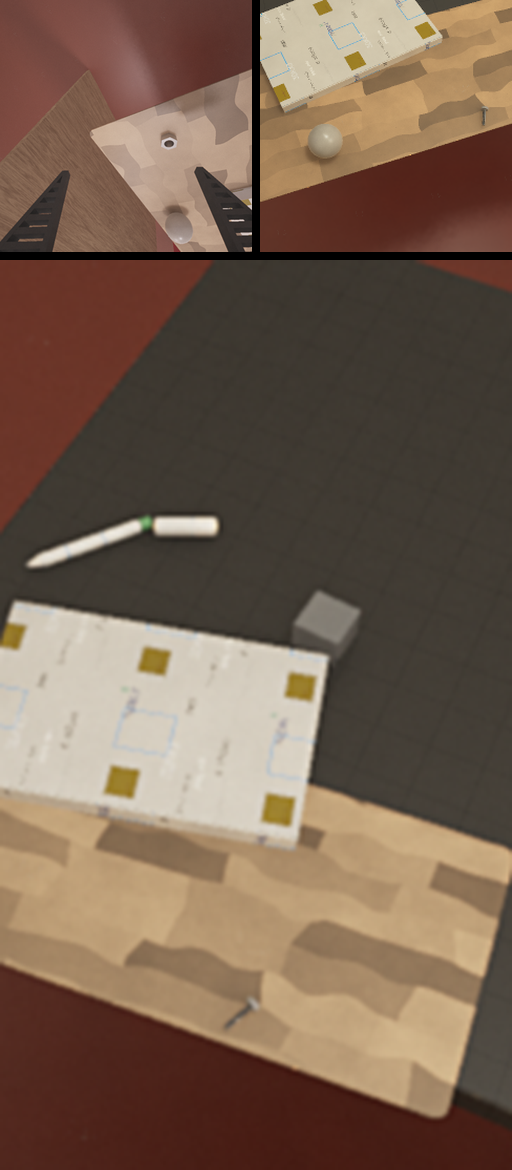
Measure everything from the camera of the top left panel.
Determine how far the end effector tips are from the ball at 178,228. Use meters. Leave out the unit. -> 0.183
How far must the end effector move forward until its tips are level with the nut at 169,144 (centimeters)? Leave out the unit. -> 5.0
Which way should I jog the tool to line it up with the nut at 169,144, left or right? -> right
